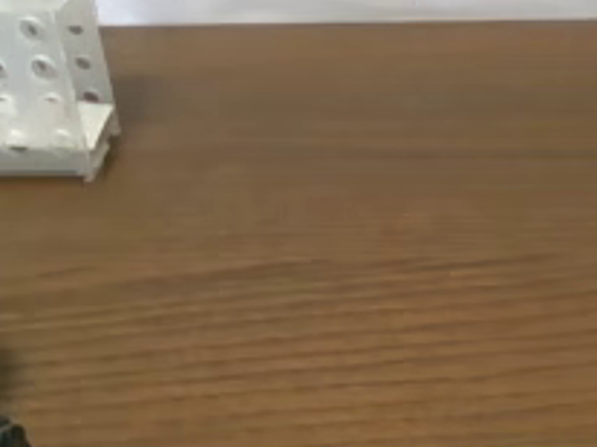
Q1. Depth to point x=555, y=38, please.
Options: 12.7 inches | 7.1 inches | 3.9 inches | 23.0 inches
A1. 23.0 inches

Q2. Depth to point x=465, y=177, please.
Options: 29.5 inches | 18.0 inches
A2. 18.0 inches

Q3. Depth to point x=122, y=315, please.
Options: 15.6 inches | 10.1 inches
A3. 15.6 inches

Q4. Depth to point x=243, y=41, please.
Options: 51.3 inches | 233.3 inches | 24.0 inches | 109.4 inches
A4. 24.0 inches

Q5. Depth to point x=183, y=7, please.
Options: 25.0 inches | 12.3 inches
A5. 25.0 inches

